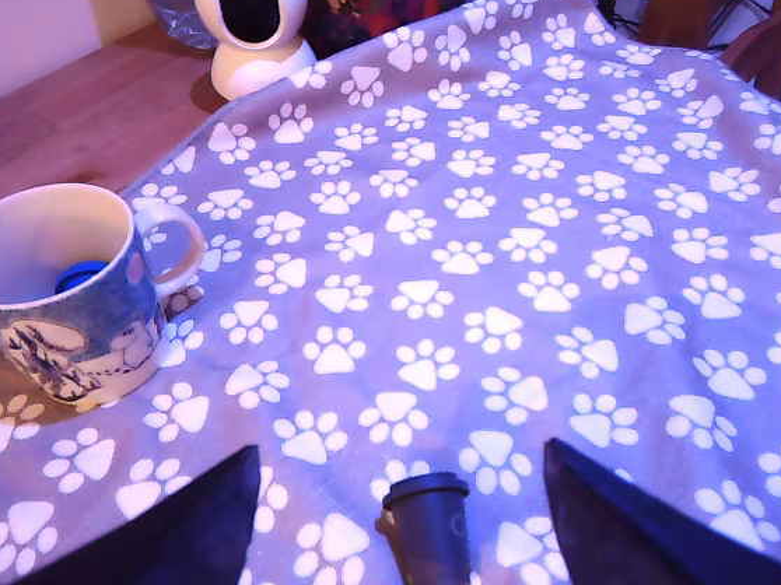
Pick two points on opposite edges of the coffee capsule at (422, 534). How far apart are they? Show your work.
Actual span ≈ 2.7 cm
Edges: (398, 538), (466, 527)
Span in the image = √((466 − 398)² + (538 − 527)²) = 69 px
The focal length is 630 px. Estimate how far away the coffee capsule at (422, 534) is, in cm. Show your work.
Distance from the camera = focal length × actual span ÷ span in the image = 630 × 2.7 ÷ 69 = 24.7 cm
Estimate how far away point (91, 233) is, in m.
0.321
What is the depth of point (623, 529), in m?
0.091
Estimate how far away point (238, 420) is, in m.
0.306
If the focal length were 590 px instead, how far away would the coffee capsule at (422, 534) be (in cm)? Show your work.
Distance from the camera = focal length × actual span ÷ span in the image = 590 × 2.7 ÷ 69 = 23.1 cm
